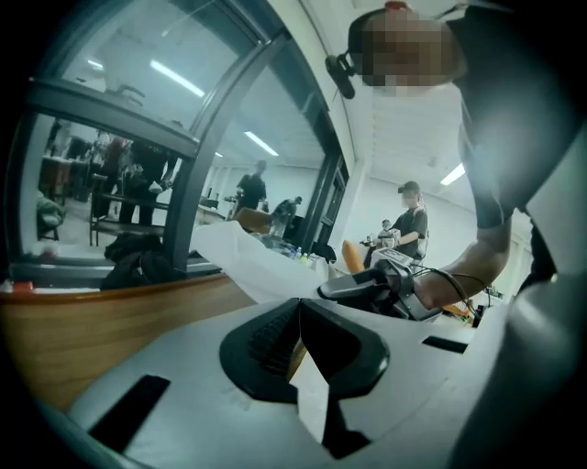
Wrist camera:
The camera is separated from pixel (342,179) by 2.47 m.
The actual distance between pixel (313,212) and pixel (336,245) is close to 1.09 m.
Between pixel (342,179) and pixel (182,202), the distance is 2.57 m.
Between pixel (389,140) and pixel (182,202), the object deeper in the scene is pixel (389,140).
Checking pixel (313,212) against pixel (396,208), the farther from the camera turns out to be pixel (396,208).
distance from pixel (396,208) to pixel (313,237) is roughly 2.55 m
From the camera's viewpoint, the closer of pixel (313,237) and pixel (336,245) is pixel (313,237).
